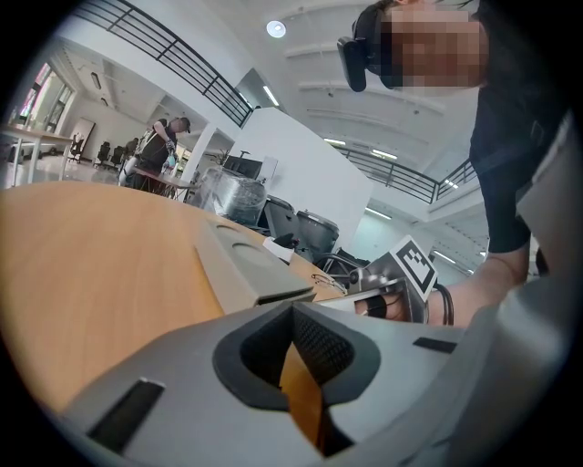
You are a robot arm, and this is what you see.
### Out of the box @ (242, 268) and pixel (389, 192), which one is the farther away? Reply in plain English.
Of the pair the box @ (242, 268) and pixel (389, 192), the one farther out is pixel (389, 192).

